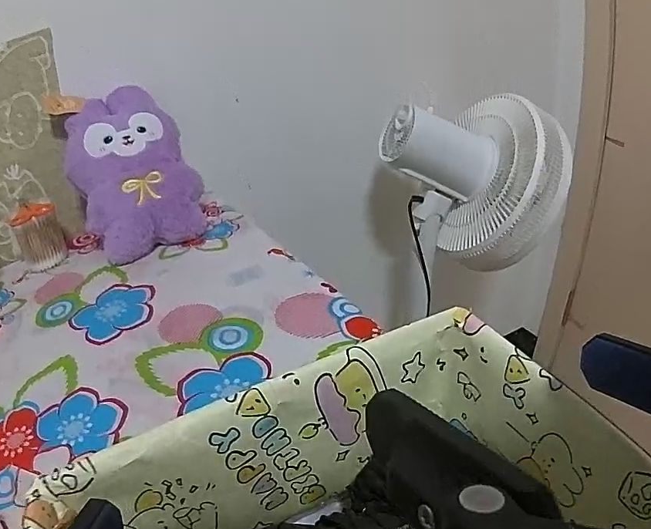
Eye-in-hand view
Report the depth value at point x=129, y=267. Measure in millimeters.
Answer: 468 mm
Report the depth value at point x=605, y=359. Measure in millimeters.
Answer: 128 mm
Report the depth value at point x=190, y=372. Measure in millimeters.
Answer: 319 mm
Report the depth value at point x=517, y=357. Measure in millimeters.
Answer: 176 mm
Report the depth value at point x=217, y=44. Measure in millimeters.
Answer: 584 mm
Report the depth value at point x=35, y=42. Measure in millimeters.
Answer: 454 mm
